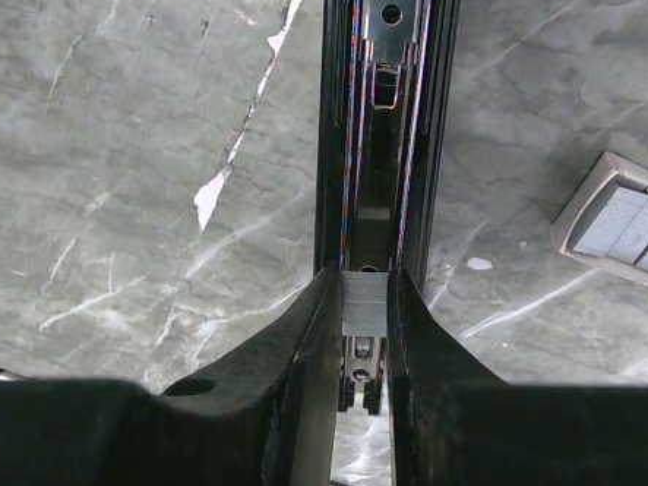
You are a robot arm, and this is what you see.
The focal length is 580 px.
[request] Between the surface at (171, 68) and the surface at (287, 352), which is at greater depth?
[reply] The surface at (171, 68).
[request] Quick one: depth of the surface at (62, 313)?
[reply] 219 millimeters.
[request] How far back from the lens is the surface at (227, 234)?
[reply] 188 millimeters.
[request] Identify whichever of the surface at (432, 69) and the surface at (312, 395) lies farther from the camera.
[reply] The surface at (432, 69).
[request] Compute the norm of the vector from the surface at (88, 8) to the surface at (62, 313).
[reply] 114 millimeters.
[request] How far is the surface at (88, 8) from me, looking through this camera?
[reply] 150 millimeters.
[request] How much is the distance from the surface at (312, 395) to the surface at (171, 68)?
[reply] 110 millimeters.
